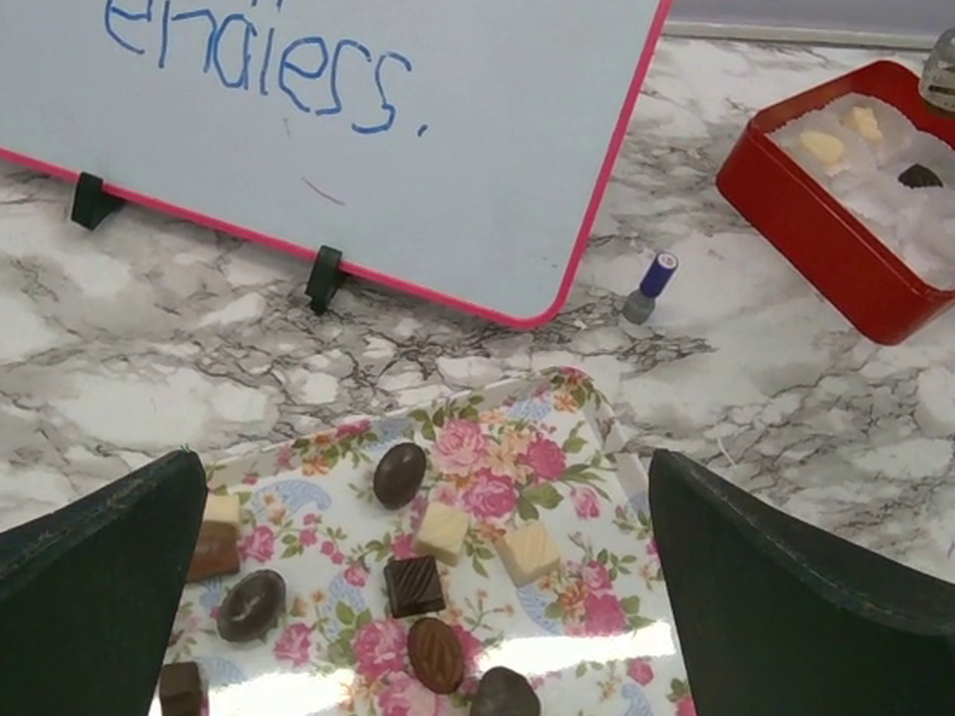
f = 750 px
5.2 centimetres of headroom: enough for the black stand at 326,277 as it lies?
yes
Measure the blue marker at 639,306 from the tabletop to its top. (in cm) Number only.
5.3
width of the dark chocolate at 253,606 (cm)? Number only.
3.6
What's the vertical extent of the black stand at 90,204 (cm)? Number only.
3.3
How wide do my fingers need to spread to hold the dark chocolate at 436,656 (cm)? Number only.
2.6
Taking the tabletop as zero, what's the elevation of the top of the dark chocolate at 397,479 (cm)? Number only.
2.5
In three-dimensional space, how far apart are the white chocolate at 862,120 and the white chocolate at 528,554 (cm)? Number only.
46.7
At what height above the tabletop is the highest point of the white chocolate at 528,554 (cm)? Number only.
1.8
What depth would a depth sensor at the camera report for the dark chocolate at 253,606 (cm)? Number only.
34.6
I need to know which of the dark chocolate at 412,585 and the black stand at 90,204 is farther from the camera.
black stand
